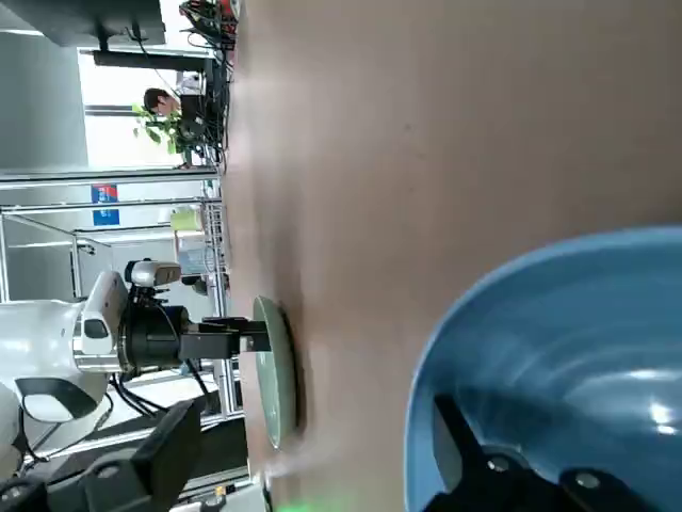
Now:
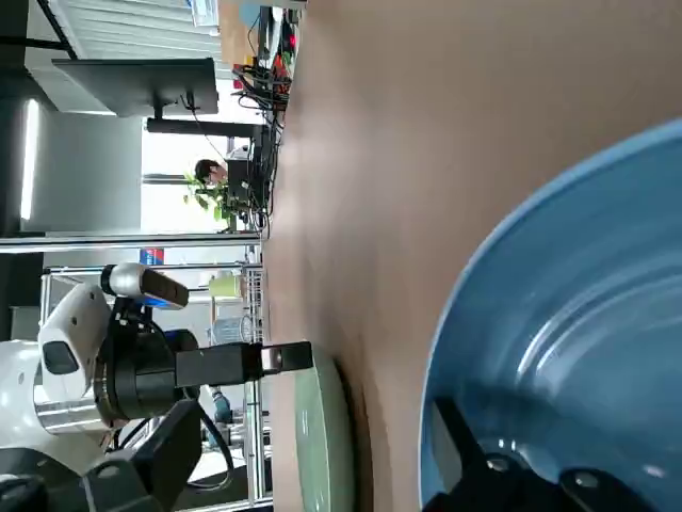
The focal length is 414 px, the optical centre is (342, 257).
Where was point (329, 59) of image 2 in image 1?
[267, 17]
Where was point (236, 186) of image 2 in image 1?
[190, 121]
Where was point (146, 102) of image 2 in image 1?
[90, 33]
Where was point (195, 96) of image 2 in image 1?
[141, 28]
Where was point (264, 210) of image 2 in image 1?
[220, 145]
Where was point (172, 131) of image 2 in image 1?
[121, 65]
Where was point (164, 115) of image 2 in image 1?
[110, 47]
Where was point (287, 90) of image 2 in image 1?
[234, 30]
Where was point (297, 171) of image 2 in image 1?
[247, 111]
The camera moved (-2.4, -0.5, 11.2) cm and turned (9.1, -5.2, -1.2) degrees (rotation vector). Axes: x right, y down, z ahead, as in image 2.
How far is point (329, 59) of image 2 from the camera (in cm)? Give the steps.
Same point in image 1: (267, 17)
Lens distortion: small
With the camera's turn undone = (267, 17) rotated by (-9.1, 5.2, 1.2) degrees = (313, 99)
Shift in y = 99 - 59 = 40 px
Pixels from centre = 99 - 257 = -158 px
Depth = (focal length · move down - pixels from centre · move ahead) / shift = (414 · (-0.5) - (-158) · 11.2) / 40 = (-207 - (-1769.6)) / 40 = 1562.6 / 40 = 39.1 cm
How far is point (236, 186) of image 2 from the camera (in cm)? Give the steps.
Same point in image 1: (190, 121)
Lens distortion: small
With the camera's turn undone = (190, 121) rotated by (-9.1, 5.2, 1.2) degrees = (238, 191)
Shift in y = 191 - 186 = 5 px, too small to triangulate
Depth by eye ≈ 128.0 cm
